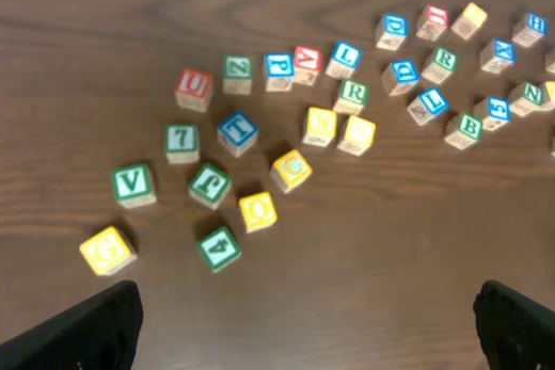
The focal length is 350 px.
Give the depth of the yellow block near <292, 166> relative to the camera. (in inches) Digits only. 13.8
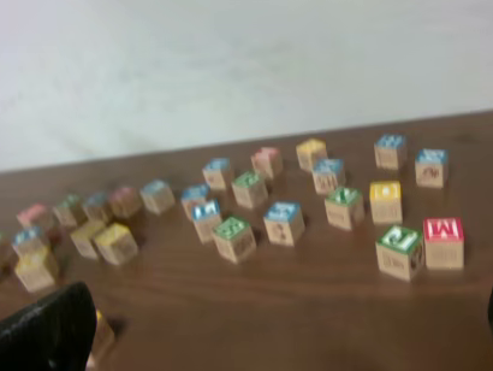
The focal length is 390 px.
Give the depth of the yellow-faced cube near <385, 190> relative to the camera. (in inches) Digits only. 15.6
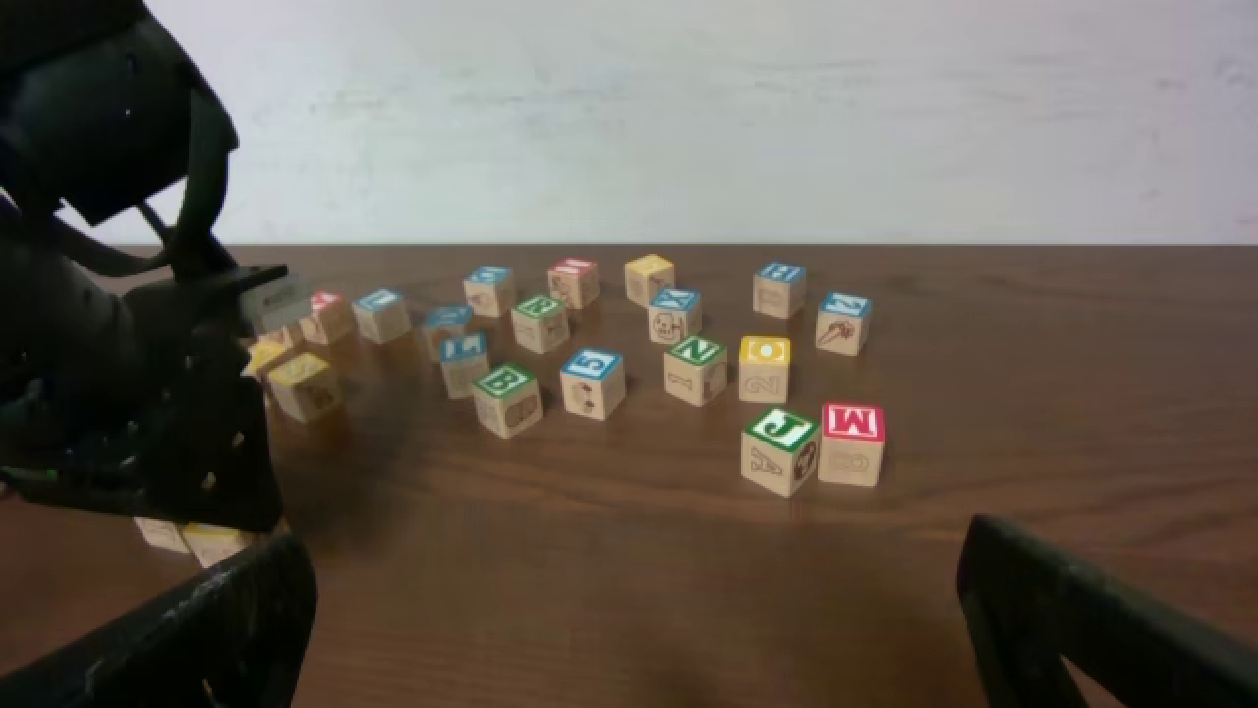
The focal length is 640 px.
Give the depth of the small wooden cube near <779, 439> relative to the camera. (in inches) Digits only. 12.7
